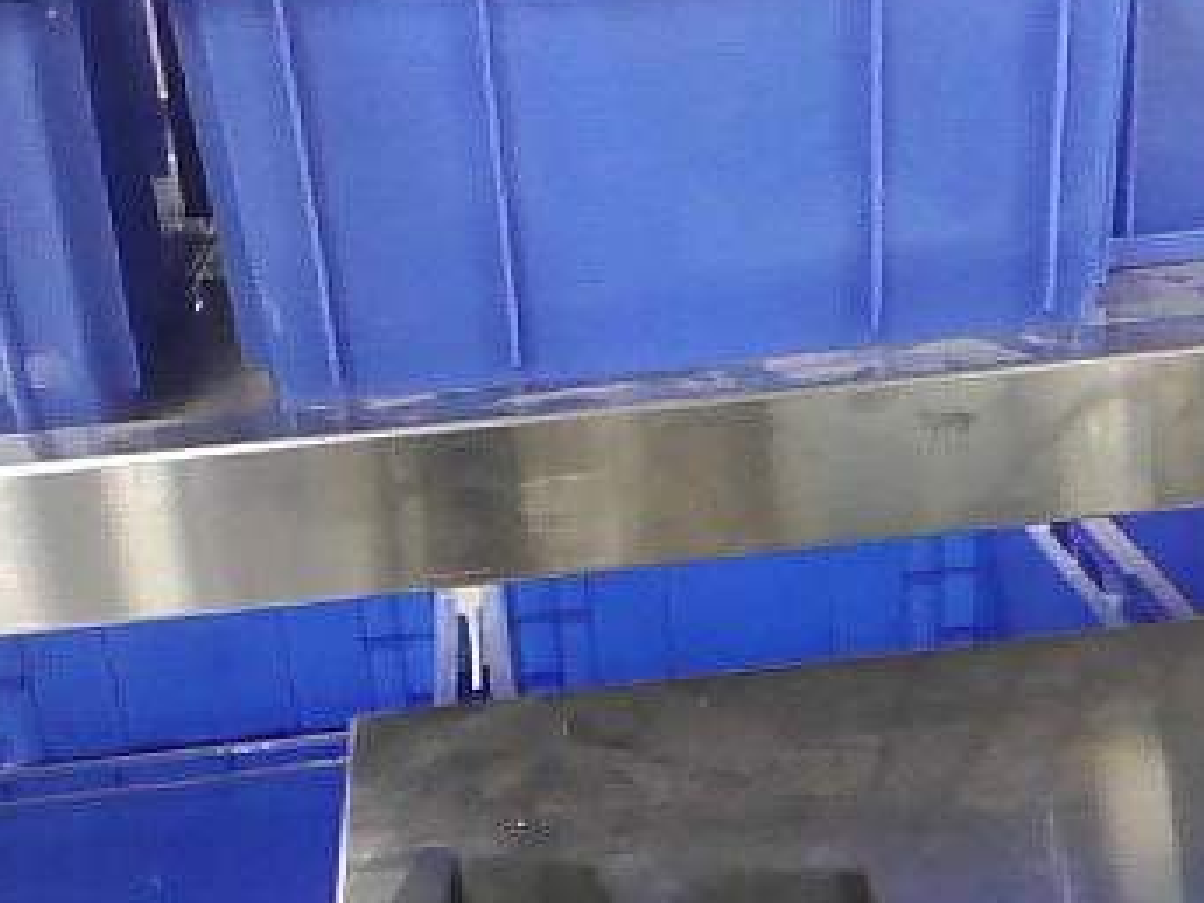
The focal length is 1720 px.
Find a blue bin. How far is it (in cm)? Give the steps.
Location: (537, 134)
Edge pixels: (205, 149), (1121, 61)
Apparent size = √((1121 - 205)² + (149 - 61)²) = 920 px
Actual size ≈ 32.5 cm
Depth = focal length × actual size / apparent size = 1720 × 32.5 / 920 = 60.8 cm
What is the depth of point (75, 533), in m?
0.57
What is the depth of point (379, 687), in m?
1.42
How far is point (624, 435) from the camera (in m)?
0.58
